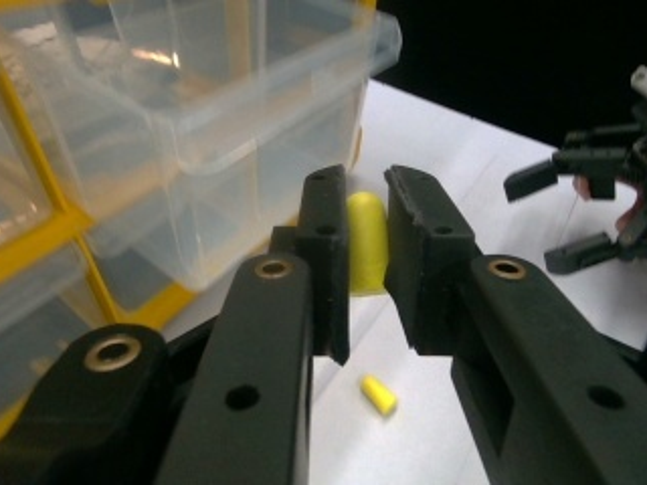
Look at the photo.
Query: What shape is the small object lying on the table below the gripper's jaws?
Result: A short cylinder.
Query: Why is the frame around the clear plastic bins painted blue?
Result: It's not blue; it's yellow.
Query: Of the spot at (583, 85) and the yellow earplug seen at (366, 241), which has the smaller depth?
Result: the yellow earplug seen at (366, 241)
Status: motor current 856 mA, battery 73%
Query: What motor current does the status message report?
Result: The motor current is reported as 856 mA.
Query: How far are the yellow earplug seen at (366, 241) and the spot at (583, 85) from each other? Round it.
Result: 116 cm
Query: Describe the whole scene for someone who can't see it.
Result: A black two-jaw gripper holds a small yellow foam-like piece above a white surface, where another yellow piece lies. To the left are clear plastic drawers in a yellow frame, one of them pulled out. On the right, part of another black gripper shows against a dark background.
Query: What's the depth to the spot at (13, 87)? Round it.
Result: 16 cm
